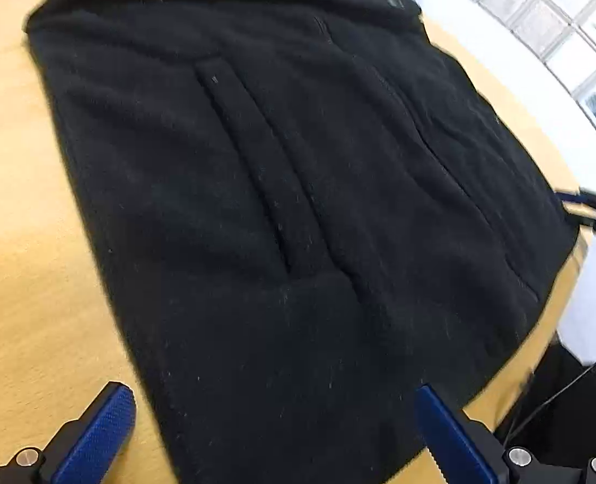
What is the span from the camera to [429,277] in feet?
0.646

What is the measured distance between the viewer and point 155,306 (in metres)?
0.124

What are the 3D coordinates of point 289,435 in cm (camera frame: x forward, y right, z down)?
(12.1, -0.3, 7.8)

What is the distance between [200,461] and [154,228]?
0.320ft

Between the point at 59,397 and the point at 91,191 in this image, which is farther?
the point at 91,191

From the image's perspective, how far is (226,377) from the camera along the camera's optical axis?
122 millimetres

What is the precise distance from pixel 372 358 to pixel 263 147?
12.5 centimetres

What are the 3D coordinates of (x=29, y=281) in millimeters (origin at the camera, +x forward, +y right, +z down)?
(107, -111, 12)

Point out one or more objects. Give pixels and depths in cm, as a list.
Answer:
- black fleece jacket [269, 213]: 16.8 cm

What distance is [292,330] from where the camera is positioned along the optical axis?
0.143m

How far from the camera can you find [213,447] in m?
0.107

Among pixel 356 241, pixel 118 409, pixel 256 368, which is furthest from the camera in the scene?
pixel 356 241

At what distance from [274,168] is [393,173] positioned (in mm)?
92

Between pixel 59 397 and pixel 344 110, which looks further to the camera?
pixel 344 110

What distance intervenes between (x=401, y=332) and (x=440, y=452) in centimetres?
8.4

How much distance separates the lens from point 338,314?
15.6 cm

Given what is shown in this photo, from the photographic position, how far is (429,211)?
224mm

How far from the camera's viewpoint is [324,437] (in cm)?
12.7
